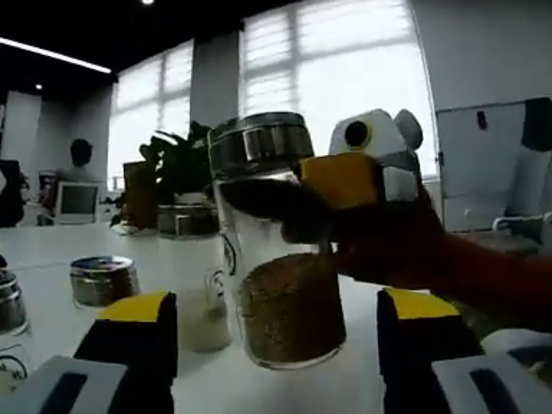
How far off is the spot at (406,121) from whoever took this picture, in meters? -> 0.24
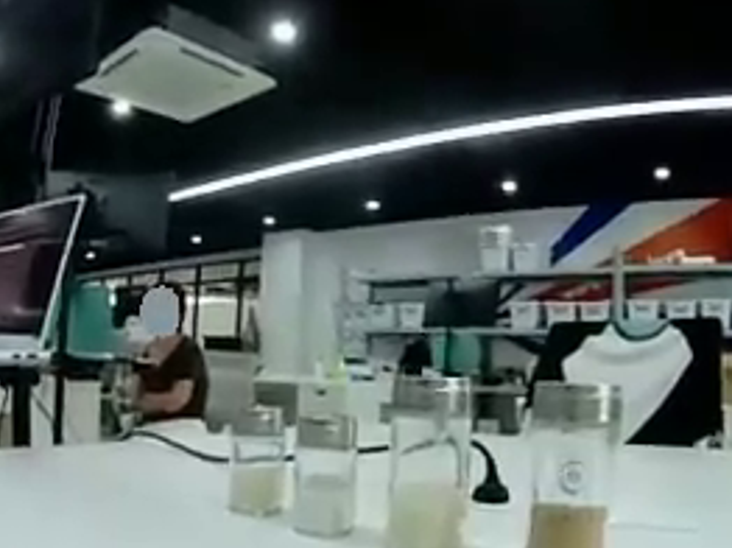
How far off is the spot at (431,501) from whoever took this picture, in meters? -> 0.35
